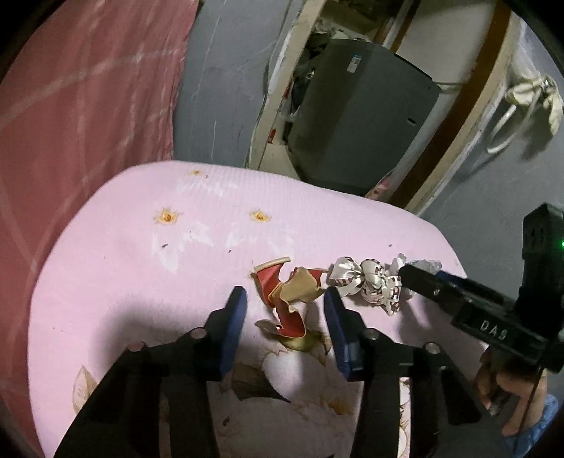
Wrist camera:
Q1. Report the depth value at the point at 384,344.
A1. 7.0 cm

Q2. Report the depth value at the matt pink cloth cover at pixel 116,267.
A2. 9.7 cm

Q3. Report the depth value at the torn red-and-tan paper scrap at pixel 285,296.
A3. 11.4 cm

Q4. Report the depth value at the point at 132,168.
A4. 16.3 cm

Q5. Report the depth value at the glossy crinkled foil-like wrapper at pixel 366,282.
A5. 13.9 cm

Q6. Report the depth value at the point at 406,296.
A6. 16.7 cm

